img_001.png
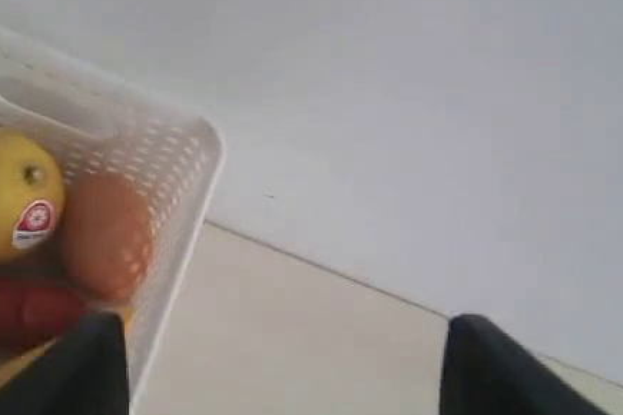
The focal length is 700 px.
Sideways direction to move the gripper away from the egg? right
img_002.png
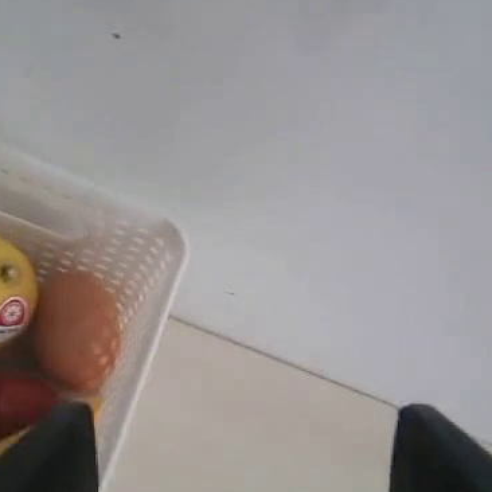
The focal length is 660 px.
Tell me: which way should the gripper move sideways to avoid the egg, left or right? right
